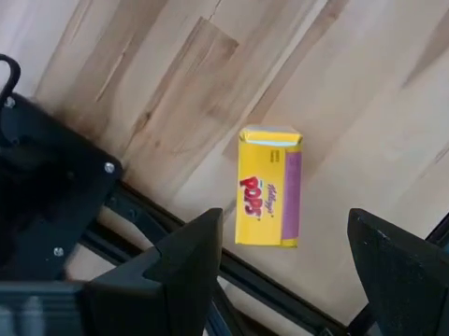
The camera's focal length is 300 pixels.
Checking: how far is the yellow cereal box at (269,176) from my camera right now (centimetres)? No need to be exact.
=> 18
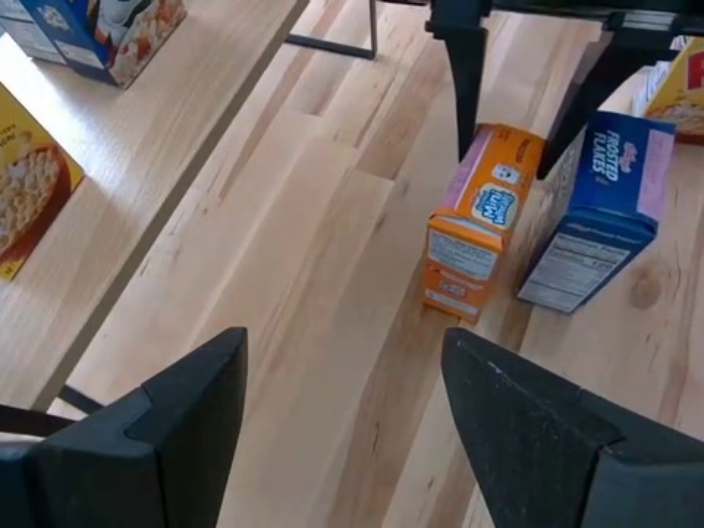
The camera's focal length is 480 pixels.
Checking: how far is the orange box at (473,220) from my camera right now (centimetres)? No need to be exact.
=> 24
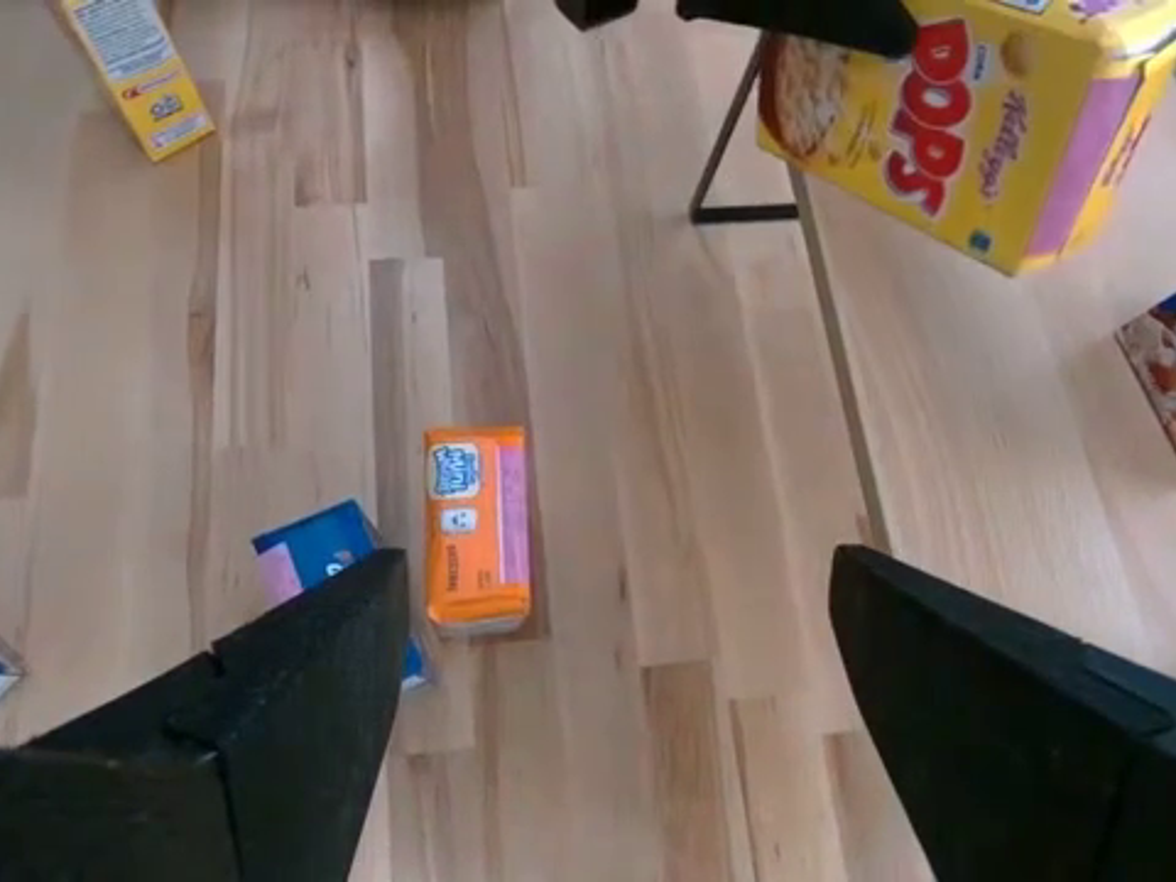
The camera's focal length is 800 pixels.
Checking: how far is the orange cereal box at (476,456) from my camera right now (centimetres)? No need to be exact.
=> 31
